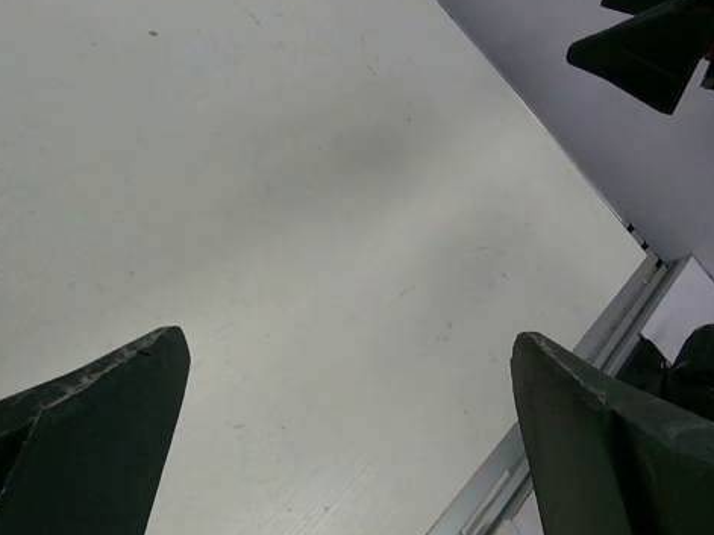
(1) What's the z-distance of pixel (47, 440) from the camera, in cm? Format: JSON
Solution: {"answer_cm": 8.8}
(2) How far is pixel (115, 117) from pixel (670, 356), in cm? Format: JSON
Solution: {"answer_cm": 62.8}
(3) More than 27cm between the camera and pixel (670, 356)? Format: JSON
Solution: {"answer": true}
